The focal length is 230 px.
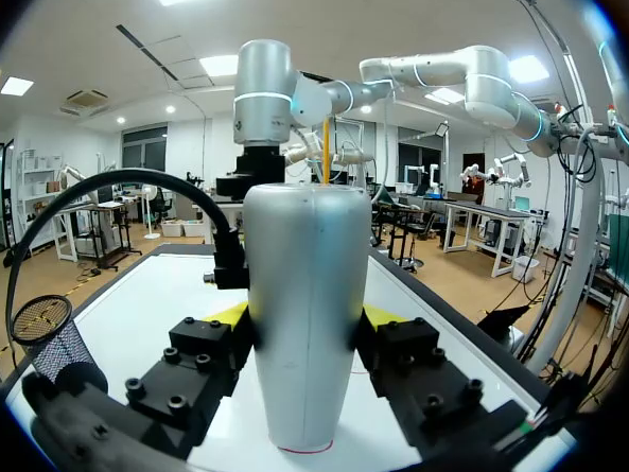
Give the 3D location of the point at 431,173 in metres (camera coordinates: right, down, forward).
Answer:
(2.444, -1.276, 4.099)

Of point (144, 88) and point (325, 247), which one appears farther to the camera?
point (144, 88)

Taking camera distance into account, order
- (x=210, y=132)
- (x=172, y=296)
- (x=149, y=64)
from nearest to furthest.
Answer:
(x=172, y=296) → (x=149, y=64) → (x=210, y=132)

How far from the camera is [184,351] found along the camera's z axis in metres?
0.07

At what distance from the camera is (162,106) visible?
3247 mm

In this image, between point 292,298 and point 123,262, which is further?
point 123,262

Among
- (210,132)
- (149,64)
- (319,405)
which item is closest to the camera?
(319,405)

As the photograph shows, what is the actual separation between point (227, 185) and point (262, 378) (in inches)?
10.92

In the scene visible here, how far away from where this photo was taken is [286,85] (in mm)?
301

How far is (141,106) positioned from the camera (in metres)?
2.94

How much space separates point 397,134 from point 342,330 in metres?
6.01

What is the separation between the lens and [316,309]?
0.08m

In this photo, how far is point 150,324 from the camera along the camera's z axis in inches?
9.41

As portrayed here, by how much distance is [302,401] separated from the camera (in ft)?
0.31

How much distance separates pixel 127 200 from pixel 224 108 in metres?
3.08

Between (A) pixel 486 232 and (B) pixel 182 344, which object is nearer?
(B) pixel 182 344

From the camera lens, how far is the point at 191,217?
11.835ft

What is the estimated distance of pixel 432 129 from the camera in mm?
5128

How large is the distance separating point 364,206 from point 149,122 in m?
6.33

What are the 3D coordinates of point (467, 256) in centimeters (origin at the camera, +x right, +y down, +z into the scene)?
(233.0, 33.3, 284.1)

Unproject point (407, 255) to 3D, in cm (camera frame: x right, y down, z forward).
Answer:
(128.2, 27.0, 289.2)

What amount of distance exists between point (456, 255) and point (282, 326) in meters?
3.58

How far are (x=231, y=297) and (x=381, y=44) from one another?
2.91 m
